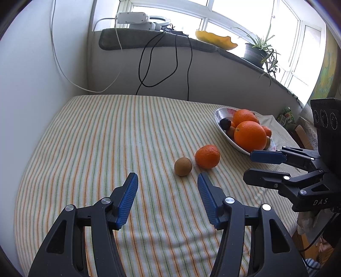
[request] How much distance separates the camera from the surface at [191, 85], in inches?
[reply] 18.9 inches
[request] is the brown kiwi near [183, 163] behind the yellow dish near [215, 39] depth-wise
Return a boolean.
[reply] false
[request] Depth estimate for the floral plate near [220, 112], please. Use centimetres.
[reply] 29.4 centimetres
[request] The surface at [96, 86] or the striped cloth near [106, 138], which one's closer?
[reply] the striped cloth near [106, 138]
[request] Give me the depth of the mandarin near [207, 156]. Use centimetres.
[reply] 17.8 centimetres
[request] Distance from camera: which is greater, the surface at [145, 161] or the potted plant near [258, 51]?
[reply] the potted plant near [258, 51]
